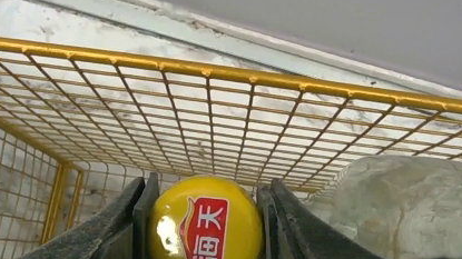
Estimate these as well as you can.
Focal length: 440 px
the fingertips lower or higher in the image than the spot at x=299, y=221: higher
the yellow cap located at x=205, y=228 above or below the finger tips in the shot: below
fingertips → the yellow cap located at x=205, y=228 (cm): 4
